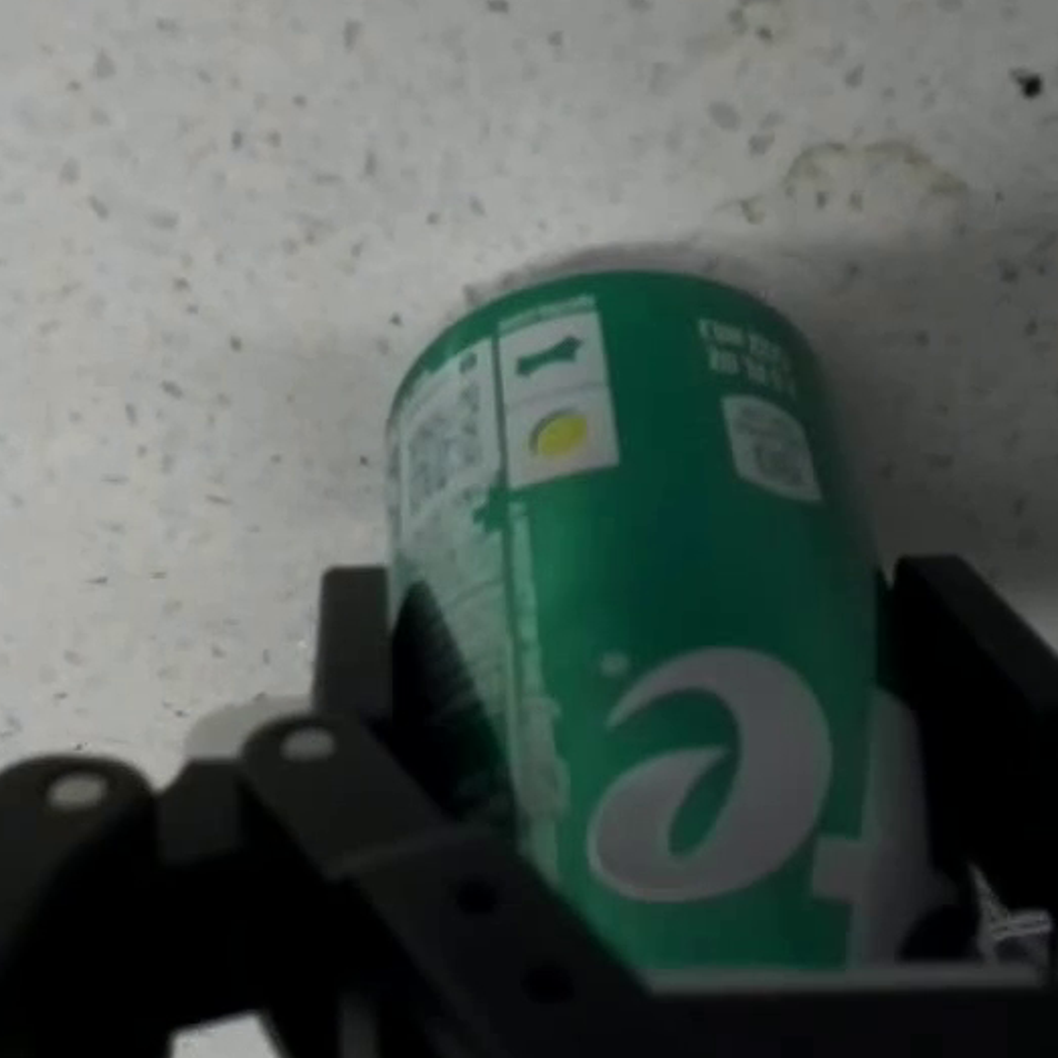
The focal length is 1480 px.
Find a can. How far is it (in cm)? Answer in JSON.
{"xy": [684, 520], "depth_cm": 14.7}
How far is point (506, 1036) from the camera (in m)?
0.08
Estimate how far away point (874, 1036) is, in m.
0.09
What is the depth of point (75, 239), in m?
0.18
